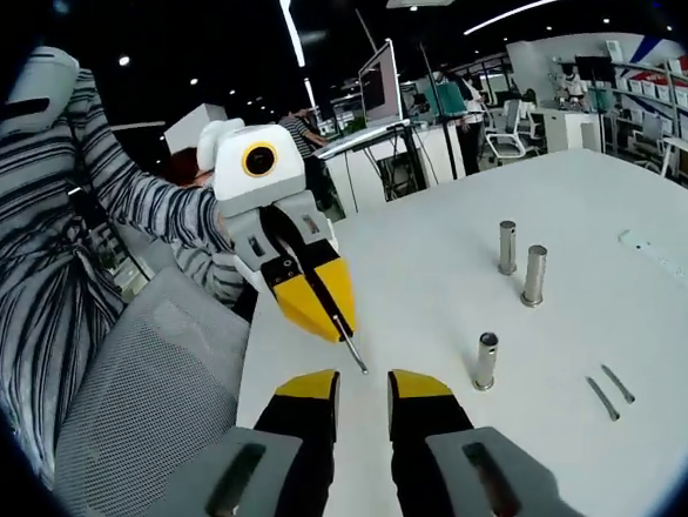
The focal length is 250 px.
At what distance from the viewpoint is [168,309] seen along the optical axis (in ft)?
0.866

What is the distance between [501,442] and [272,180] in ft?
0.667

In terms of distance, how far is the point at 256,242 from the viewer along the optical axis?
17.2 centimetres

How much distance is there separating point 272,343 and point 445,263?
0.257 meters

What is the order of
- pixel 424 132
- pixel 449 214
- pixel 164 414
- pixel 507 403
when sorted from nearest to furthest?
pixel 507 403, pixel 164 414, pixel 449 214, pixel 424 132

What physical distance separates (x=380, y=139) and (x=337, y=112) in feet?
13.935

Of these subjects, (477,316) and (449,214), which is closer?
(477,316)

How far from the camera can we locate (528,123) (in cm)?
230.2

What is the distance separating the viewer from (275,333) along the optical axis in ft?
1.056

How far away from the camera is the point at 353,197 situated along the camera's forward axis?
205.0cm

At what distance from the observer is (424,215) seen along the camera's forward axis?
0.471 meters

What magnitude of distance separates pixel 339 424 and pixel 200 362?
0.191m

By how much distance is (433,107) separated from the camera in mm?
1523

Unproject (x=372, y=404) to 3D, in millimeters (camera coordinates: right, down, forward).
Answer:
(25, 129, 191)

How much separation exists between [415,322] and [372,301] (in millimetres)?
70

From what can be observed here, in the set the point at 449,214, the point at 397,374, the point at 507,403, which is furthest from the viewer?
the point at 449,214

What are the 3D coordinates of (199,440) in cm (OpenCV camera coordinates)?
(-15.8, 19.4, 17.8)

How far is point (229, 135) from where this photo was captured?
0.156 m

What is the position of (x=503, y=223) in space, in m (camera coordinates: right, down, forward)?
(0.180, -0.040, 0.239)

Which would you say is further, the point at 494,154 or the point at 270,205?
the point at 494,154

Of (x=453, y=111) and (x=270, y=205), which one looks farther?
(x=453, y=111)

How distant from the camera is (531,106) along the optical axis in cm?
230.7

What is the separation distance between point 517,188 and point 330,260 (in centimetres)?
50.2
